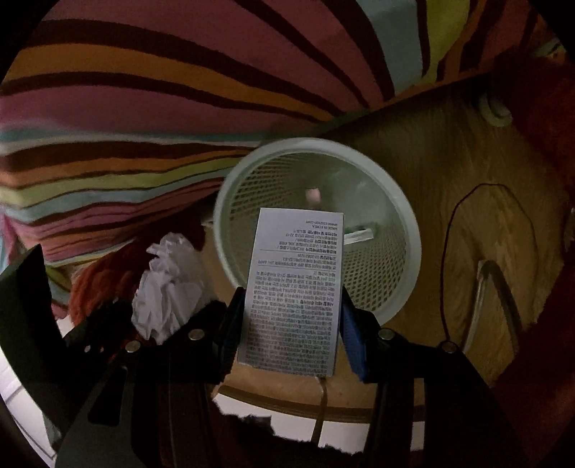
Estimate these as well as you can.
Camera-to-point at pixel (293,288) range? [m] No need to be exact. Answer in JSON.
Answer:
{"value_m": 0.10}
need distance the wooden floor at pixel (467,173) to the spot at pixel (166,207)
[m] No need to be exact. Answer in JSON.
Answer:
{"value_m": 0.55}
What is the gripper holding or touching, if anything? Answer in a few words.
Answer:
A white object covered in printed text
how far away is the spot at pixel (285,195) from the camera in this shot
[m] No need to be exact. Answer in JSON.
Answer:
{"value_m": 0.39}
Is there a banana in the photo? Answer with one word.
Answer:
No
Say the depth of the wooden floor at pixel (467,173). [m] No need to be exact. Answer in JSON.
Answer:
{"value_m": 0.31}
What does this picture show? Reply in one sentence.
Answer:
A dark gripper is over a round, white-rimmed container on a brown wooden surface, with a printed white object between its fingers and colourful striped fabric nearby.
